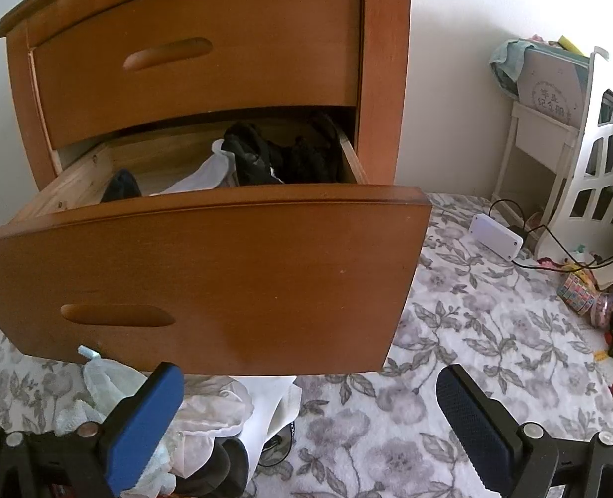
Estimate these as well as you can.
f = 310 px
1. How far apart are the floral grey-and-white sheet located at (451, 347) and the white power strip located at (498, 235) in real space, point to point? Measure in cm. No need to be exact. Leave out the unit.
28
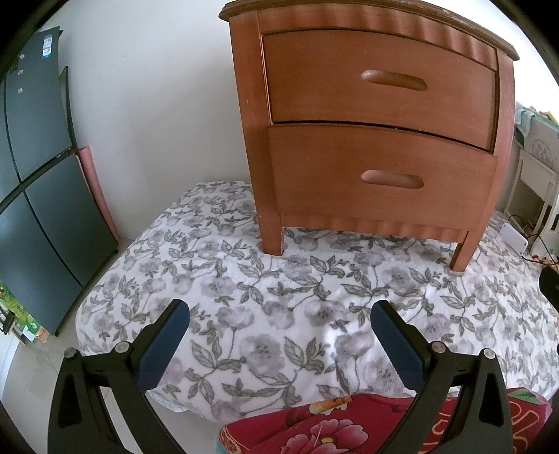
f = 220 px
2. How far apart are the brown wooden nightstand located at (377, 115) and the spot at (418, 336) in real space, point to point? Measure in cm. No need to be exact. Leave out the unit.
29
